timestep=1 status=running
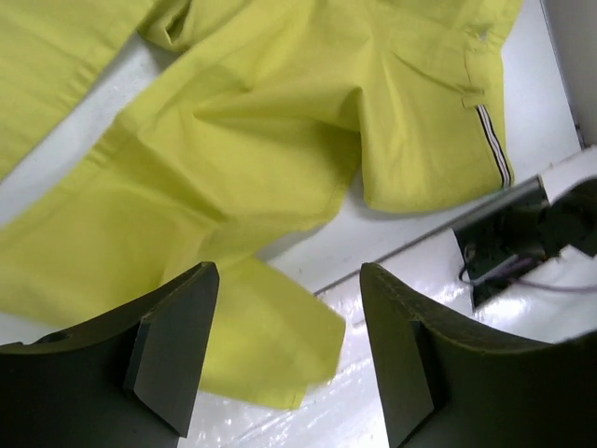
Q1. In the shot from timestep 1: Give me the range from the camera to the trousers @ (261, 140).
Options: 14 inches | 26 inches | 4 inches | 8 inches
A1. 14 inches

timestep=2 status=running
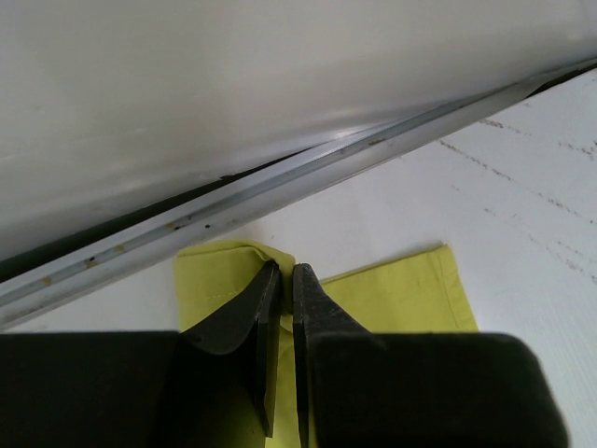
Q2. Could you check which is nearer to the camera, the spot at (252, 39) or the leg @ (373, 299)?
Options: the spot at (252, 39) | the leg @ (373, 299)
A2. the spot at (252, 39)

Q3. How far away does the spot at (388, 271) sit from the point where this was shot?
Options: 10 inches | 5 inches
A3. 10 inches

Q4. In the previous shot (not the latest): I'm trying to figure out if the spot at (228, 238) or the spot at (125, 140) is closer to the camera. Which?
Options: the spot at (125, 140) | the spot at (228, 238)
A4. the spot at (125, 140)

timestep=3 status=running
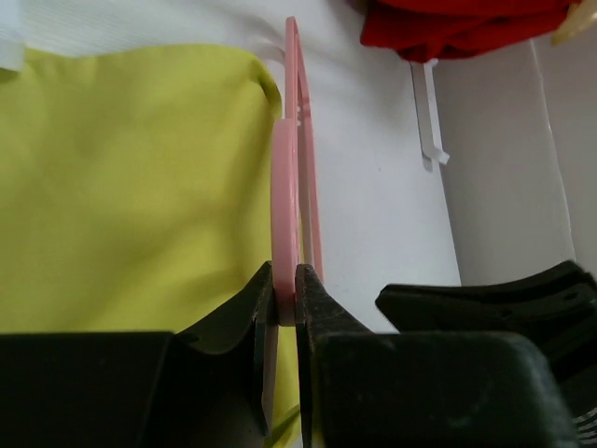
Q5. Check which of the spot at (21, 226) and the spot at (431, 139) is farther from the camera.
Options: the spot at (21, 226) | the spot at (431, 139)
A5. the spot at (431, 139)

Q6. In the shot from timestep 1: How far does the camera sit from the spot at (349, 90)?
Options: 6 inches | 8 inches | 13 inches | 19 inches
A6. 13 inches

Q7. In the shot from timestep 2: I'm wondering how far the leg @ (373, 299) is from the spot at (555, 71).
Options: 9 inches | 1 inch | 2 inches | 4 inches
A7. 9 inches

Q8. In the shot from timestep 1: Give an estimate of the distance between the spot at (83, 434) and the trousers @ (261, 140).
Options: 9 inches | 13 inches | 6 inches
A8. 13 inches

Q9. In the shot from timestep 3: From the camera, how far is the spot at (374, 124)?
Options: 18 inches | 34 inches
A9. 18 inches

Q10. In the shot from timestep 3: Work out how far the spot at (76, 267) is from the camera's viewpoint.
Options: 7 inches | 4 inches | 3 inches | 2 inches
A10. 7 inches

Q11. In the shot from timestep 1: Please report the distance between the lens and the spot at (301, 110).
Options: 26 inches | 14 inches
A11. 14 inches

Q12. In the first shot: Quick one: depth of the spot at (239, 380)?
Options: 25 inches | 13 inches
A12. 13 inches

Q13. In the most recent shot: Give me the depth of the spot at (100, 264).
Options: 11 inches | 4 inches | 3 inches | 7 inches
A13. 7 inches

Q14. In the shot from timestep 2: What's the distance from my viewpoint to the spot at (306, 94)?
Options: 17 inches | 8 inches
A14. 8 inches

